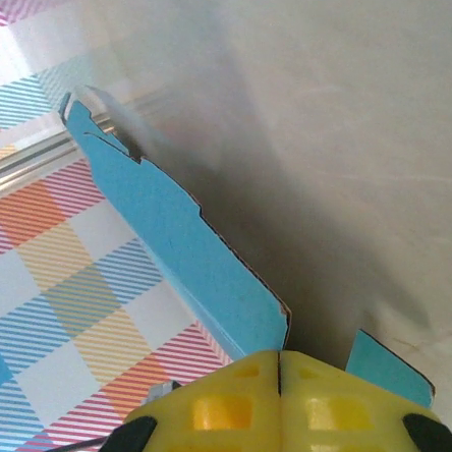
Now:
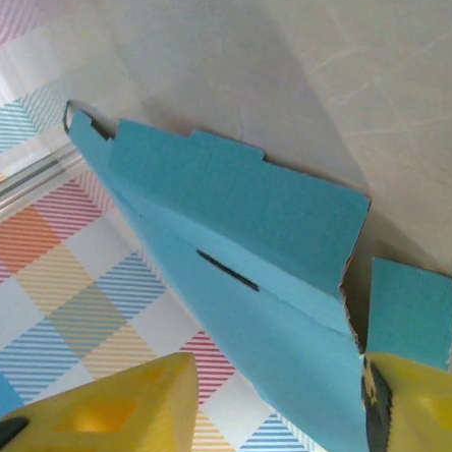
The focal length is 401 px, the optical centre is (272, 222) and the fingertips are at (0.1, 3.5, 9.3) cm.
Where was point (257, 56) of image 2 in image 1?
[233, 77]
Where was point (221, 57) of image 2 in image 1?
[202, 71]
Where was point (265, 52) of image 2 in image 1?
[241, 73]
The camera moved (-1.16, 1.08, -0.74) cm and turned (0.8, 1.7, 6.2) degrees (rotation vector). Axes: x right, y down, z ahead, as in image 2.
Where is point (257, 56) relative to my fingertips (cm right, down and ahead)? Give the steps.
Same point in image 1: (233, 77)
Lens distortion: small
Without the rotation = (233, 77) rotated by (-0.8, -1.7, -6.2) degrees = (206, 88)
Parallax in x = 206 − 257 = -51 px
Pixels from centre = 206 − 272 = -66 px
Depth = (focal length × move right − pixels from centre × move ahead) ÷ parallax = (401 × (-1.16) − (-66) × (-0.74)) ÷ (-51) = (-465.16 − 48.84) ÷ (-51) = -514 ÷ (-51) = 10.1 cm
Right of the camera = (x − centre x) × depth ÷ focal length = (257 − 272) × 10.1 ÷ 401 = -0.4 cm
Down from the camera = (y − centre y) × depth ÷ focal length = (56 − 222) × 10.1 ÷ 401 = -4.2 cm
Offset = (right, down, depth) − fingertips = (-0.4, -4.2, 10.1) − (0.1, 3.5, 9.3) = (-0.5, -7.7, 0.8) cm
Between the fingers? no
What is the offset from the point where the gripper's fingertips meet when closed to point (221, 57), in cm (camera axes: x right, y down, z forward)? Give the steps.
Same point in image 1: (202, 71)
Lens distortion: small
Without the rotation = (202, 71) rotated by (-0.8, -1.7, -6.2) degrees = (174, 86)
Parallax in x = 174 − 221 = -47 px
Pixels from centre = 174 − 272 = -98 px
Depth = (focal length × move right − pixels from centre × move ahead) ÷ parallax = (401 × (-1.16) − (-98) × (-0.74)) ÷ (-47) = (-465.16 − 72.52) ÷ (-47) = -537.68 ÷ (-47) = 11.4 cm
Right of the camera = (x − centre x) × depth ÷ focal length = (221 − 272) × 11.4 ÷ 401 = -1.4 cm
Down from the camera = (y − centre y) × depth ÷ focal length = (57 − 222) × 11.4 ÷ 401 = -4.7 cm
Offset = (right, down, depth) − fingertips = (-1.4, -4.7, 11.4) − (0.1, 3.5, 9.3) = (-1.5, -8.2, 2.1) cm
Between the fingers? no
